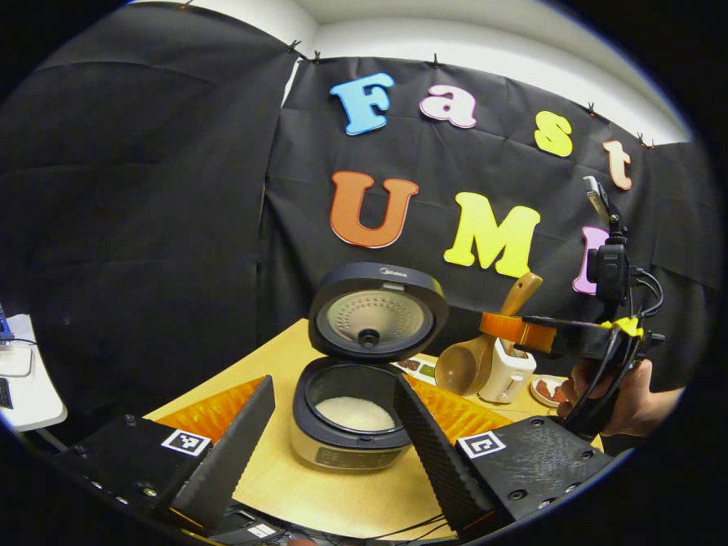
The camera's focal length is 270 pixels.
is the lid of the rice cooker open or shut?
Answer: the rice cooker's lid is open.
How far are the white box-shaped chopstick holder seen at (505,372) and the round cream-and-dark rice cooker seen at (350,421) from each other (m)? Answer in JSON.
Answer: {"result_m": 0.398}
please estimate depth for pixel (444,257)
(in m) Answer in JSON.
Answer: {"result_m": 0.877}
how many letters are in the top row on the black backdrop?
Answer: four letters
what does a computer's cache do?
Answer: it keeps recently or often used data close at hand so the computer can get to it faster.
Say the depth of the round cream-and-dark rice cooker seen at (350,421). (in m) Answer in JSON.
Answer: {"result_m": 0.422}
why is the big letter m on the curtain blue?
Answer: it's actually yellow, not blue
